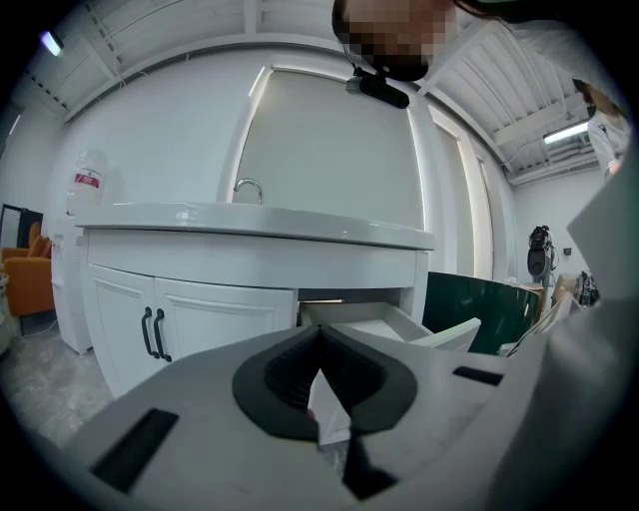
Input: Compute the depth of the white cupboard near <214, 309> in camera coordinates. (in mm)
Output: About 236 mm from the camera.
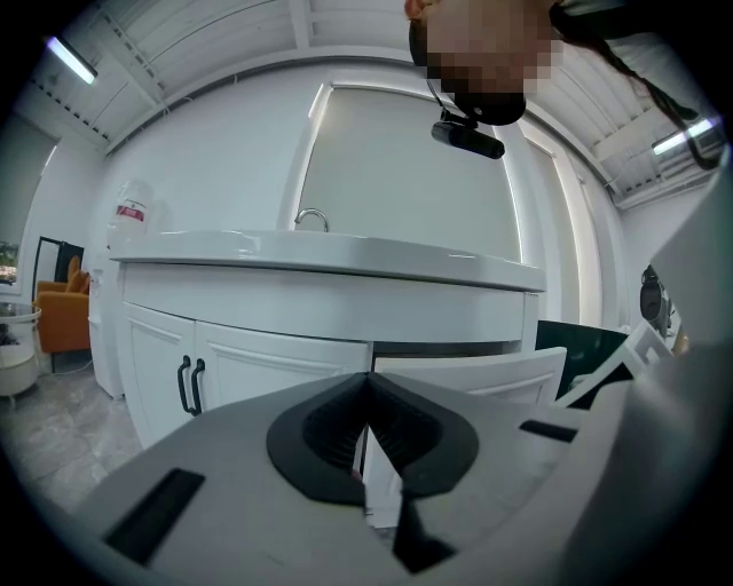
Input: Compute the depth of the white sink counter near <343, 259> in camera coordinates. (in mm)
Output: About 218 mm from the camera.
